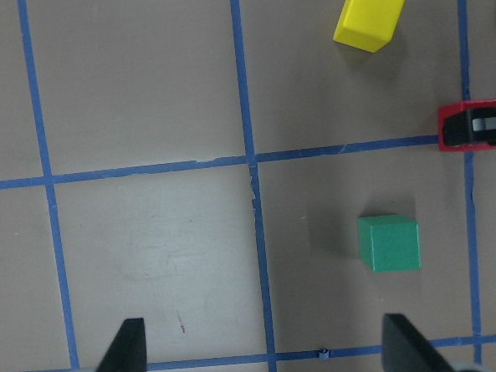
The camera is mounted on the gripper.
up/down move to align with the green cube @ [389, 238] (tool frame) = 2.4cm down
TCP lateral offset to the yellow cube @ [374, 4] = 12.5cm right
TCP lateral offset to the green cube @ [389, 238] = 14.9cm right
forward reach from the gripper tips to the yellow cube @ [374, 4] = 24.2cm
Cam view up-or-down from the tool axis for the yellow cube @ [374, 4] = up
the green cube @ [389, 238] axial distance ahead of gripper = 23.8cm
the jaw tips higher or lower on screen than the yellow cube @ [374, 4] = lower
